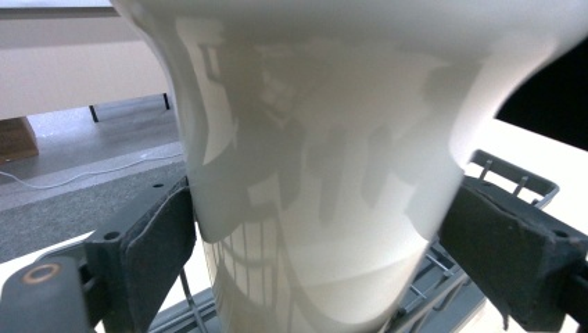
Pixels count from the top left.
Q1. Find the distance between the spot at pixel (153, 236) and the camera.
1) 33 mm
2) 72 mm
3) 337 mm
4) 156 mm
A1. 2

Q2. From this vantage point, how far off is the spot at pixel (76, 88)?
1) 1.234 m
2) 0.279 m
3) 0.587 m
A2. 1

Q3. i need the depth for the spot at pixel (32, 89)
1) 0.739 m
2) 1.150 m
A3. 2

